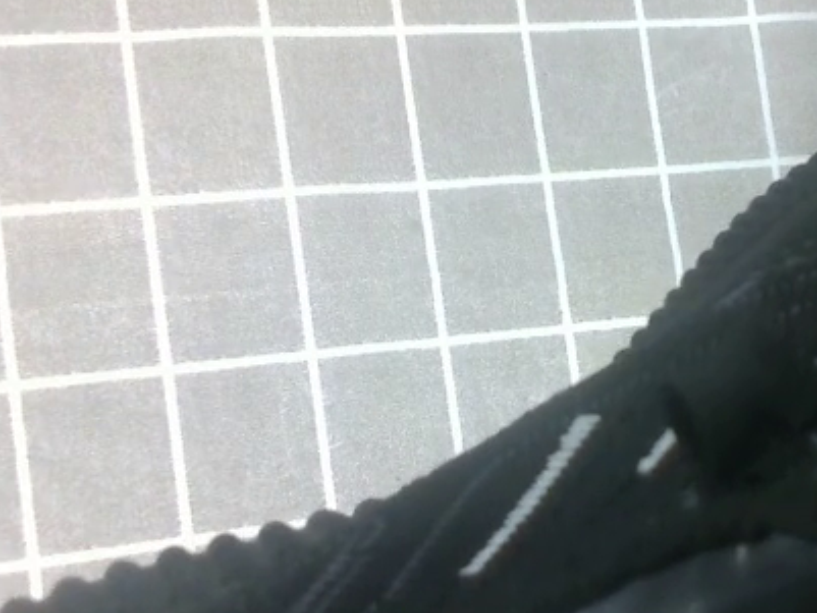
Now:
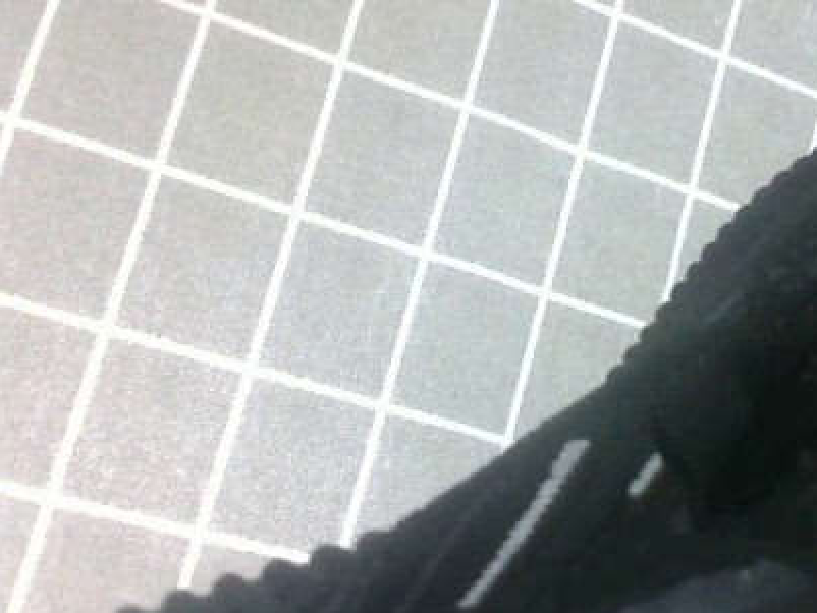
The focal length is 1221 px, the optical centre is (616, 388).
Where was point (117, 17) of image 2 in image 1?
out of view
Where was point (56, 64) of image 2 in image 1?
out of view
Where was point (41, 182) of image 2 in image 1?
out of view
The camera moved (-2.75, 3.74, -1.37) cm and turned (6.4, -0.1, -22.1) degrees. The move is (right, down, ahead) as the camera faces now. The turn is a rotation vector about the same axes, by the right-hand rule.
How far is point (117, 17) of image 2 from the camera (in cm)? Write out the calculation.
Match in image 1: out of view, so can't triangulate
Estimated depth ≈ 35.1 cm
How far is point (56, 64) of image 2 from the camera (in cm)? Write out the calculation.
Match in image 1: out of view, so can't triangulate
Estimated depth ≈ 34.4 cm
